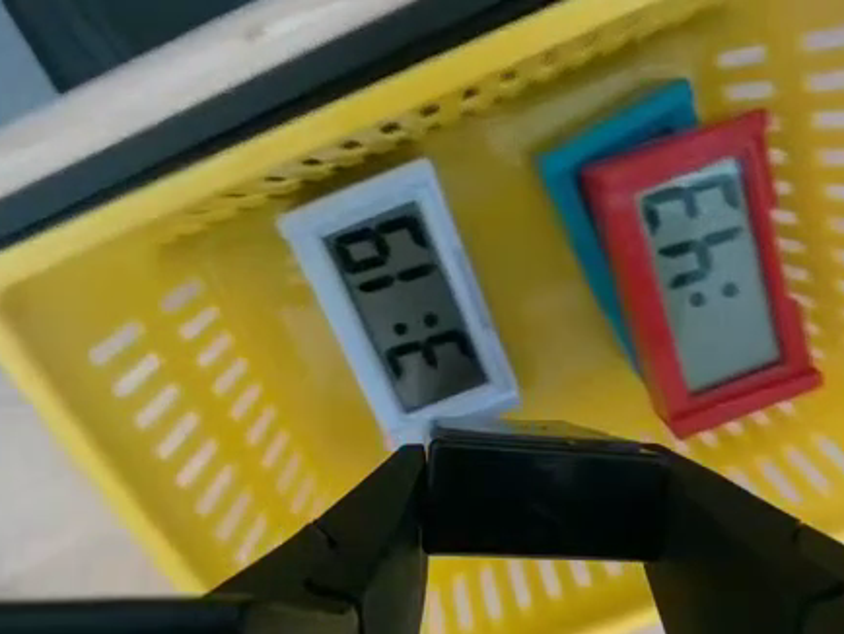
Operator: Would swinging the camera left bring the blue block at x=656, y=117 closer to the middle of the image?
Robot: No.
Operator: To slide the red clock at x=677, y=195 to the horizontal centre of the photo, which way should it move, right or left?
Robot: Left.
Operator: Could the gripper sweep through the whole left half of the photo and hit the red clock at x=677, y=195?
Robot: No.
